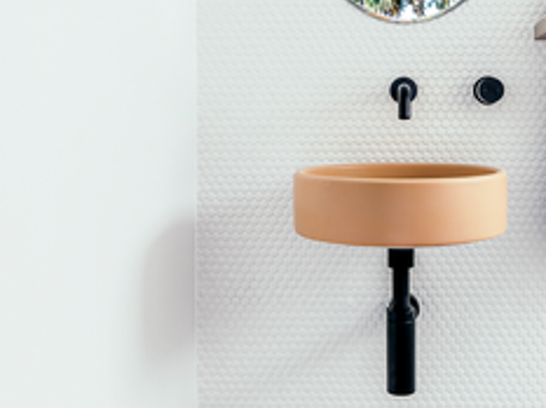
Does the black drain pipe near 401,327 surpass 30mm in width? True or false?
true
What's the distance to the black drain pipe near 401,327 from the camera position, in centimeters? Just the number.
189.7
